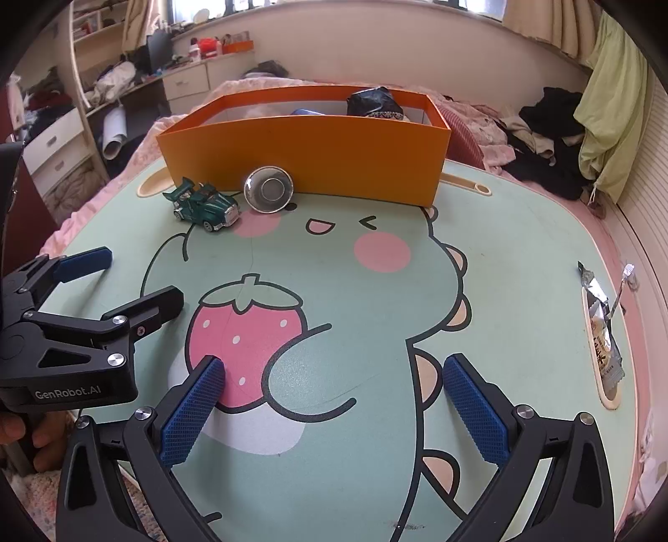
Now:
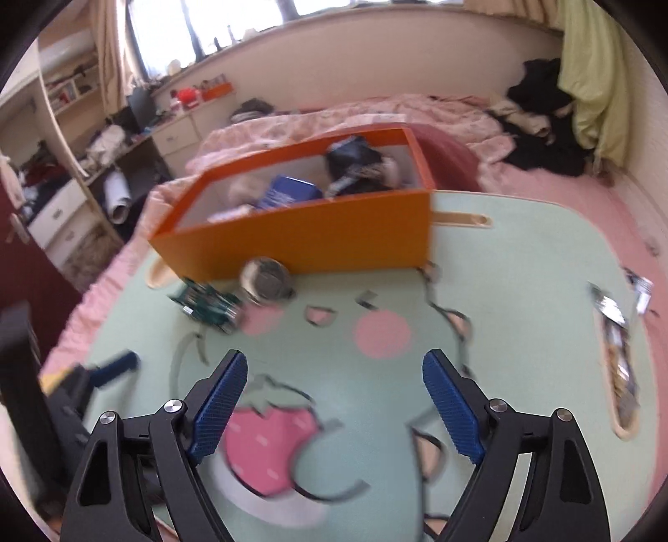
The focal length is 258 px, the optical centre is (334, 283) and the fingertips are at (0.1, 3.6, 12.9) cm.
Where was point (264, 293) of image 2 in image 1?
[264, 197]
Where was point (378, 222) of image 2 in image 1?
[396, 149]
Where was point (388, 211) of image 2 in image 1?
[407, 140]
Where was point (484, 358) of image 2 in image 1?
[479, 291]
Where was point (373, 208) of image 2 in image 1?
[395, 133]
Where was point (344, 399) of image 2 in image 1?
[337, 305]
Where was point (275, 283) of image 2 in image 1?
[278, 187]
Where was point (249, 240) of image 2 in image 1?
[260, 150]
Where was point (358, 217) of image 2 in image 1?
[378, 138]
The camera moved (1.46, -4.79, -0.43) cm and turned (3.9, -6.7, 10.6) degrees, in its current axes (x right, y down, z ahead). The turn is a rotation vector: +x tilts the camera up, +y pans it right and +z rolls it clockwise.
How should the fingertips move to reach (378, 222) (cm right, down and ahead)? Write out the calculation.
Same point in image 1: (396, 149)
Lens distortion: too large to triangulate
Depth by eye ≈ 15.1 cm
Right of the camera ≈ 2.7 cm
Down from the camera ≈ -3.7 cm
From the fingertips = (right, down, depth) - fingertips = (2.7, -3.7, 15.1) - (0.1, 3.6, 12.9) = (2.6, -7.3, 2.2) cm
Between the fingers? no
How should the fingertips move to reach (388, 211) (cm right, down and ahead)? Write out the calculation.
Same point in image 1: (407, 140)
Lens distortion: too large to triangulate
Depth by eye ≈ 14.3 cm
Right of the camera ≈ 3.1 cm
Down from the camera ≈ -4.2 cm
From the fingertips = (right, down, depth) - fingertips = (3.1, -4.2, 14.3) - (0.1, 3.6, 12.9) = (3.0, -7.8, 1.4) cm
Between the fingers? no
